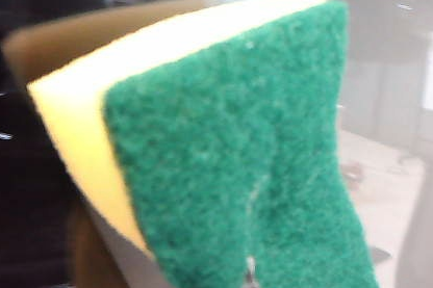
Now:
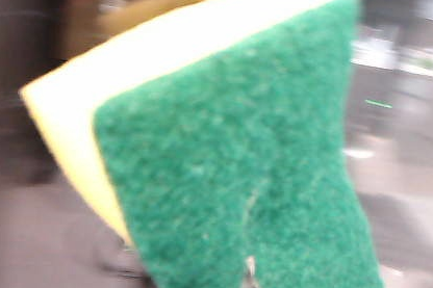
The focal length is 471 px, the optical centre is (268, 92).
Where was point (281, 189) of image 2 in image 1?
moved
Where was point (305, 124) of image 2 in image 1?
moved
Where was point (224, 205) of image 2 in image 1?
moved
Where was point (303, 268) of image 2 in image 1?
moved
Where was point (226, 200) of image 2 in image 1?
moved
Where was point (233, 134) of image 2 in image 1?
moved
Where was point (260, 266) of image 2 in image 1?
moved
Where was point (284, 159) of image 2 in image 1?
moved
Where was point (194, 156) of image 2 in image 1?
moved
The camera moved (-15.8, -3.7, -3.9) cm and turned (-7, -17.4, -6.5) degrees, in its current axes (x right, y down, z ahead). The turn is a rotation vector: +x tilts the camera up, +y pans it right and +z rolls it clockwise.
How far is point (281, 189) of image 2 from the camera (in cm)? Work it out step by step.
Match in image 1: it moved, so can't triangulate
Estimated depth: about 9.3 cm
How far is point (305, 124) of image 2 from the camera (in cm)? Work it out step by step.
Match in image 1: it moved, so can't triangulate
Estimated depth: about 9.1 cm
